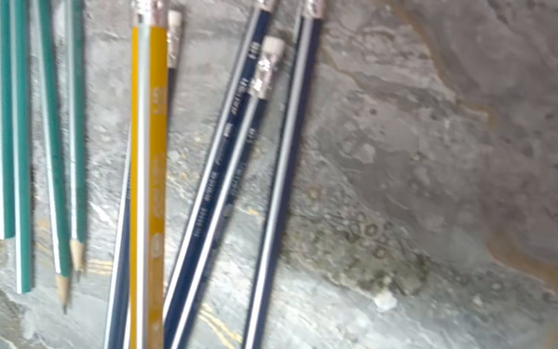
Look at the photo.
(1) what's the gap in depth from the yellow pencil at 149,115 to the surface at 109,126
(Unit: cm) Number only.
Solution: 8.7
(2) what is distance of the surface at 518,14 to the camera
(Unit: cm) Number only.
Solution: 14.5
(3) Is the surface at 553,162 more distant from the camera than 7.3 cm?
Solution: yes
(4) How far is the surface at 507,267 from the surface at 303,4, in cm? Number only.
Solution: 9.7
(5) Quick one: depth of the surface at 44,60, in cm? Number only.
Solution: 16.2
